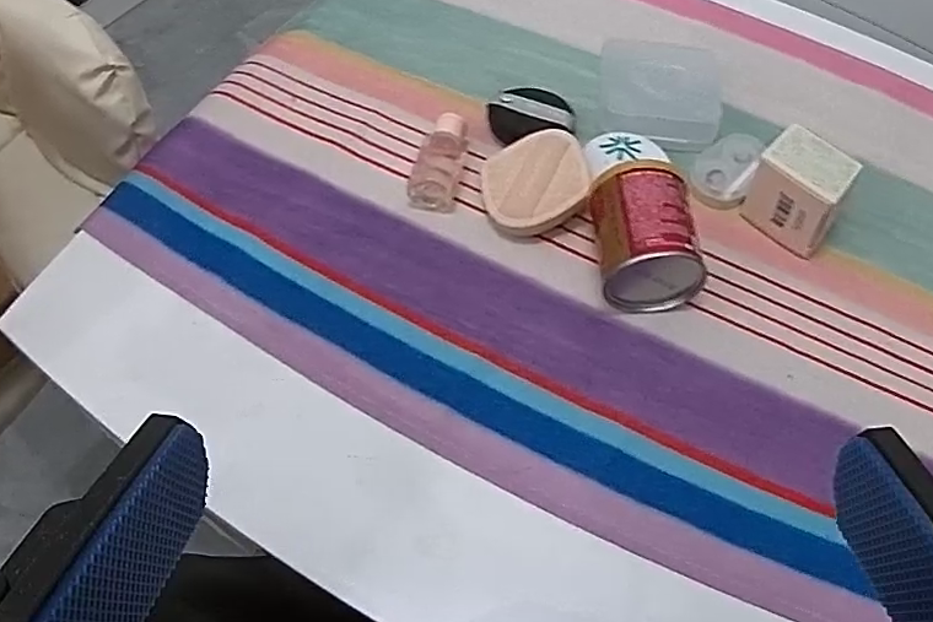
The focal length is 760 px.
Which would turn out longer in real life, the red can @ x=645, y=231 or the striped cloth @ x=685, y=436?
striped cloth

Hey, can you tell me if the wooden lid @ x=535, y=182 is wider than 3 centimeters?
yes

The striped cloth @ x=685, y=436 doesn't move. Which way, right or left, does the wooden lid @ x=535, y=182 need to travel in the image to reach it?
right

